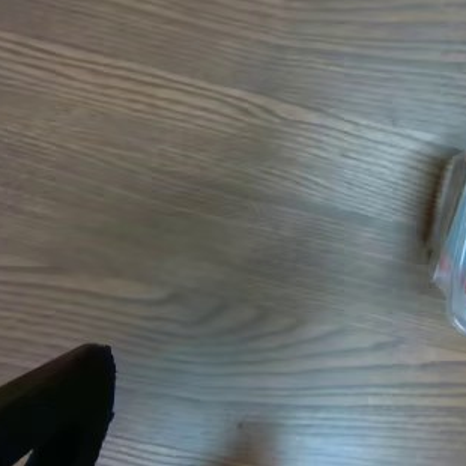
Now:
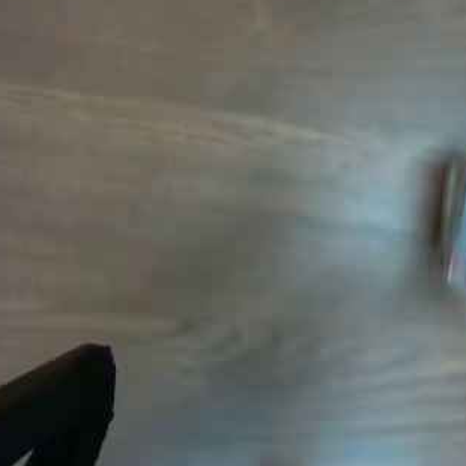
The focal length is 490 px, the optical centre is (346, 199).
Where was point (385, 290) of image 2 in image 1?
[370, 277]
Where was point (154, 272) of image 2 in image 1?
[144, 240]
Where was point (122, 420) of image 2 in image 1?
hidden
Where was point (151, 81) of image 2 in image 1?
[153, 46]
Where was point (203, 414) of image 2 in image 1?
[184, 378]
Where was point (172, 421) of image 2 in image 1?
[153, 383]
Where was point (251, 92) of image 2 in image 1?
[256, 67]
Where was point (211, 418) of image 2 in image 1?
[191, 383]
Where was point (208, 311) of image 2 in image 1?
[195, 283]
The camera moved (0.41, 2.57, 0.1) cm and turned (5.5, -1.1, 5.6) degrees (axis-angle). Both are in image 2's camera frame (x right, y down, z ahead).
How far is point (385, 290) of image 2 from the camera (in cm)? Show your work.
In image 1: (370, 277)
Lens distortion: small
Corrected for the turn = (370, 277) rotated by (-5.5, 1.1, -5.6) degrees = (390, 323)
Parallax in y = 323 - 290 = 33 px
Pixels from centre = 323 - 199 = 124 px
Depth = (focal length · move down - pixels from centre · move ahead) / parallax = (490 · 2.57 - 124 · 0.1) / 33 = (1259.3 - 12.4) / 33 = 1246.9 / 33 = 37.8 cm
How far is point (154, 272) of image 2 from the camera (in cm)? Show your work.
In image 1: (144, 240)
Lens distortion: small
Corrected for the turn = (144, 240) rotated by (-5.5, 1.1, -5.6) degrees = (159, 307)
Parallax in y = 307 - 272 = 35 px
Pixels from centre = 307 - 199 = 108 px
Depth = (focal length · move down - pixels from centre · move ahead) / parallax = (490 · 2.57 - 108 · 0.1) / 35 = (1259.3 - 10.8) / 35 = 1248.5 / 35 = 35.7 cm
